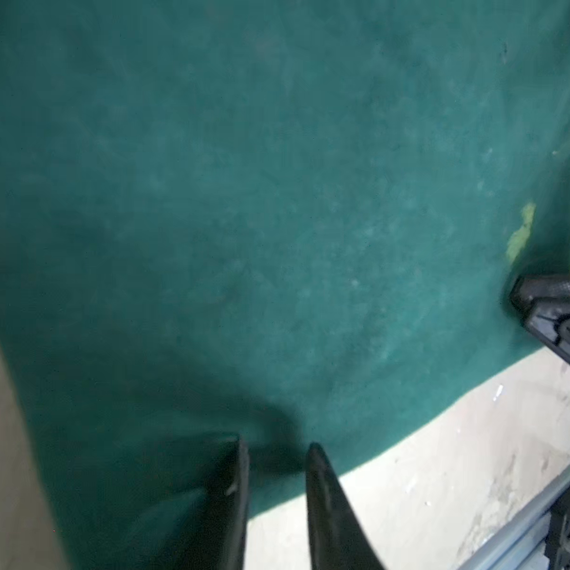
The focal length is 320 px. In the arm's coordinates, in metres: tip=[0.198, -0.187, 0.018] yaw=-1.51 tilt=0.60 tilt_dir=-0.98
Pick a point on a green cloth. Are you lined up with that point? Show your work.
Green cloth: pixel (261, 193)
Where the gripper would land, going straight down: (264, 446)
Error right in the picture ≈ -0.003 m
Error up in the picture ≈ 0.071 m
Picture right, in the arm's axes = (cos(yaw), sin(yaw)) = (cos(-1.51), sin(-1.51)) = (0.061, -0.998)
Picture up, in the arm's axes = (-sin(yaw), cos(yaw)) = (0.998, 0.061)
Move = error right · picture right + error up · picture up = -0.003 · (0.061, -0.998) + 0.071 · (0.998, 0.061) = (0.071, 0.007) m
Goal = tip + move = (0.198, -0.187) + (0.071, 0.007) = (0.269, -0.180) m
Length of the move = √(0.071² + 0.007²) = 0.071 m
Lined up (within 0.02 m)? 0.071 ≥ 0.02, so no
